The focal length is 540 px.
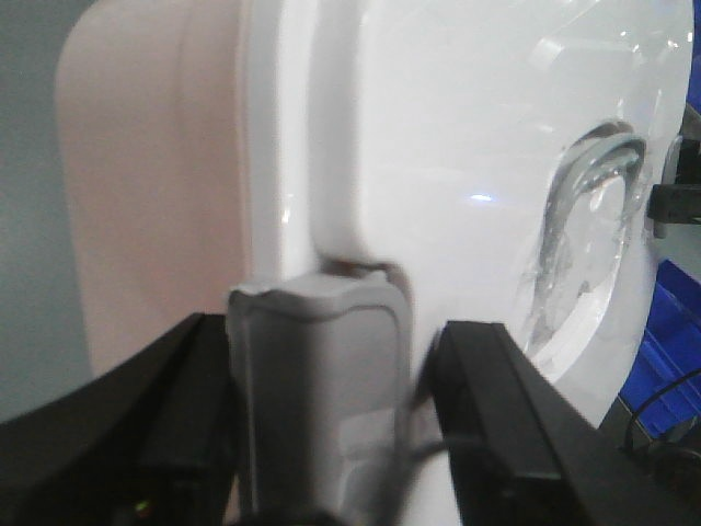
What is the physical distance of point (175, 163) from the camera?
0.365 ft

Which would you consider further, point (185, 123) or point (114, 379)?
point (185, 123)

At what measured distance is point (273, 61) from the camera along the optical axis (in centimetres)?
9.0

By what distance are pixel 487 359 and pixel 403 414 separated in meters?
0.021

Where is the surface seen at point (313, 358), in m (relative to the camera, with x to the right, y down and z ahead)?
(-0.004, 0.020, 0.088)

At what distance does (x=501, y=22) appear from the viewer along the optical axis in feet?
0.358

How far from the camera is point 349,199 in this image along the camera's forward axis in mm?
98

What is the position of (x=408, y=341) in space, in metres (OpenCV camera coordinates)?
(0.014, 0.020, 0.104)

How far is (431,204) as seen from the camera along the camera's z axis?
0.114 meters

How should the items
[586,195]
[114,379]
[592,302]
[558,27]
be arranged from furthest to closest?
[592,302] > [586,195] > [558,27] > [114,379]

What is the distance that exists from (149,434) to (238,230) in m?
0.039

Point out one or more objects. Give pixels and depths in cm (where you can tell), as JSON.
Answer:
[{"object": "grey latch", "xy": [319, 429], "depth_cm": 9.4}, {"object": "blue crate", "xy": [670, 341]}]

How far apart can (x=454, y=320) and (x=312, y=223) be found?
0.127 feet

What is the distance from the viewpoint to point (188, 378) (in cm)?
9.0

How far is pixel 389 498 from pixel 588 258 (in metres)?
0.156

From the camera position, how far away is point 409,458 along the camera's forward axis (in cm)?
11.2

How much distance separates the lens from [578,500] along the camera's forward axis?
62 millimetres

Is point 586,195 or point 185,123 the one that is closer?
point 185,123
